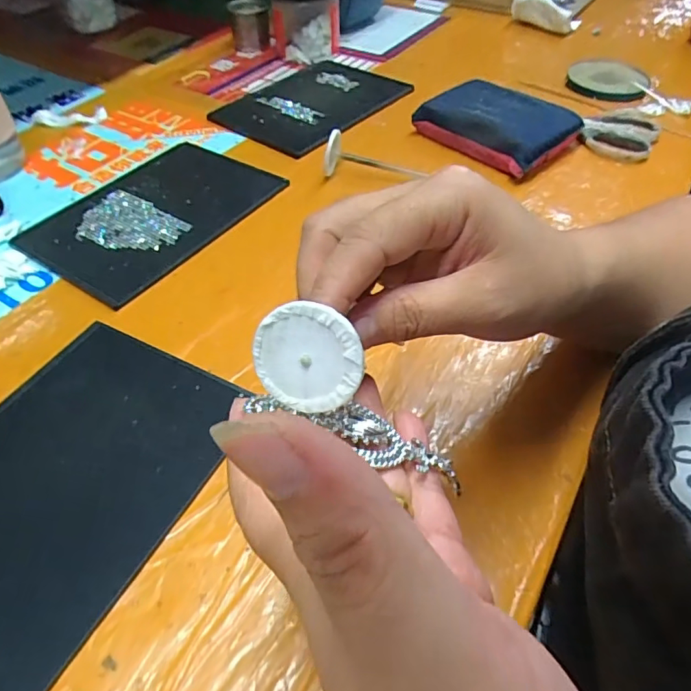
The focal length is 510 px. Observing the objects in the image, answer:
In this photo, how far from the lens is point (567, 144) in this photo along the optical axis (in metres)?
0.500

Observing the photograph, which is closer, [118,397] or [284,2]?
[118,397]

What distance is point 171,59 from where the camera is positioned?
66.7 centimetres

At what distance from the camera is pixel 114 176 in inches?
19.40

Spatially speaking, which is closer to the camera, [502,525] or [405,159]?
[502,525]

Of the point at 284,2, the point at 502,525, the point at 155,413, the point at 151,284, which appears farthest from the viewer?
the point at 284,2

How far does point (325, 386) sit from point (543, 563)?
6.69 inches

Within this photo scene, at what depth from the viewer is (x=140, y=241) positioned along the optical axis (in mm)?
416

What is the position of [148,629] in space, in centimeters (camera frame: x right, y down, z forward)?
(-9.0, 13.0, 23.4)

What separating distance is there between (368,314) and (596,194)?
389 millimetres

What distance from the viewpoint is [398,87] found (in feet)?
1.962

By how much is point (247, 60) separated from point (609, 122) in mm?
453

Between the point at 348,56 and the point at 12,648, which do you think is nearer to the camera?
the point at 12,648

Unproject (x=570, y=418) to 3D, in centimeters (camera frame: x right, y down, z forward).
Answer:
(13.5, 4.4, 30.9)

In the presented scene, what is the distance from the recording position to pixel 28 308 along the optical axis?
37.2 cm

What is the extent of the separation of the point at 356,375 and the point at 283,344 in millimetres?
24

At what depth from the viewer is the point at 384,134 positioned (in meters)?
0.534

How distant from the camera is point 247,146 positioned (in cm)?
52.0

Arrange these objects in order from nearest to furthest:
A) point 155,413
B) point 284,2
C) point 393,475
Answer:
point 393,475 < point 155,413 < point 284,2

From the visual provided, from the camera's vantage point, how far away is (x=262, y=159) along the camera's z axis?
1.664 feet

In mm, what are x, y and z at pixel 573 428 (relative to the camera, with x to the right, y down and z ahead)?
(134, 49, 302)

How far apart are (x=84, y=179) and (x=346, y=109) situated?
28.8 cm

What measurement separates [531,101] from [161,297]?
0.408 m
